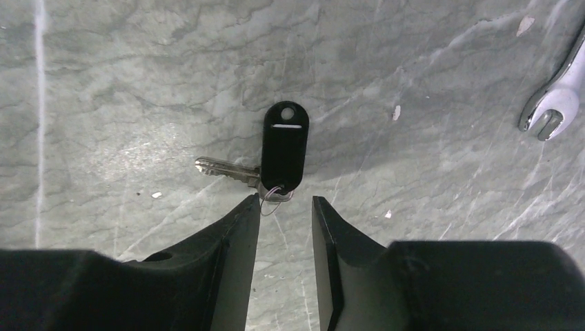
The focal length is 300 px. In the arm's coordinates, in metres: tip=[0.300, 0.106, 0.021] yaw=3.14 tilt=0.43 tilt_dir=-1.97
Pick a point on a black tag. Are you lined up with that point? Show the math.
Black tag: pixel (285, 144)
Spot straight below the gripper: (283, 190)
Error right in the picture ≈ 0.002 m
Error up in the picture ≈ 0.026 m
Picture right, in the arm's axes = (cos(yaw), sin(yaw)) = (cos(3.14), sin(3.14)) = (-1.000, 0.002)
Picture up, in the arm's axes = (-sin(yaw), cos(yaw)) = (-0.002, -1.000)
Move = error right * picture right + error up * picture up = 0.002 * (-1.000, 0.002) + 0.026 * (-0.002, -1.000) = (-0.002, -0.026) m
Goal = tip + move = (0.300, 0.106) + (-0.002, -0.026) = (0.298, 0.080) m
Distance to move = sqrt((-0.002)^2 + (-0.026)^2) = 0.026 m
Lined up (within 0.02 m)? 0.026 >= 0.02, so no
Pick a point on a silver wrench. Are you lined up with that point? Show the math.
Silver wrench: pixel (555, 104)
Spot straight below the gripper: (283, 190)
Error right in the picture ≈ 0.155 m
Error up in the picture ≈ 0.038 m
Picture right, in the arm's axes = (cos(yaw), sin(yaw)) = (cos(3.14), sin(3.14)) = (-1.000, 0.002)
Picture up, in the arm's axes = (-sin(yaw), cos(yaw)) = (-0.002, -1.000)
Move = error right * picture right + error up * picture up = 0.155 * (-1.000, 0.002) + 0.038 * (-0.002, -1.000) = (-0.155, -0.038) m
Goal = tip + move = (0.300, 0.106) + (-0.155, -0.038) = (0.145, 0.068) m
Distance to move = sqrt((-0.155)^2 + (-0.038)^2) = 0.160 m
Lined up (within 0.02 m)? 0.160 >= 0.02, so no
